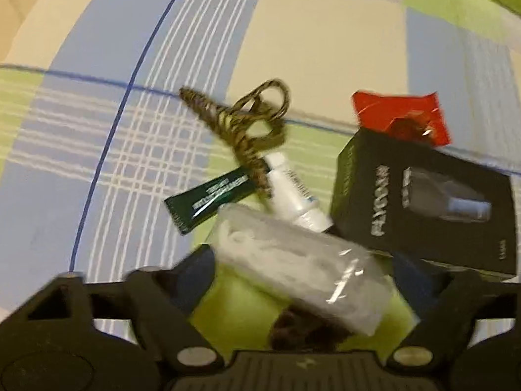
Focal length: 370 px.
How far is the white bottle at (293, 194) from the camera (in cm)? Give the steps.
Real span ~ 2.4 cm
Endpoints: (272, 210), (305, 186)
Apparent span = sqrt((305 - 272)**2 + (210 - 186)**2) = 41 px
Depth = focal length * real span / apparent span = 370 * 2.4 / 41 = 21.7 cm
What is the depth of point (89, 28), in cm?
25.1
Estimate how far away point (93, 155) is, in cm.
21.5
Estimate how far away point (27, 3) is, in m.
0.542
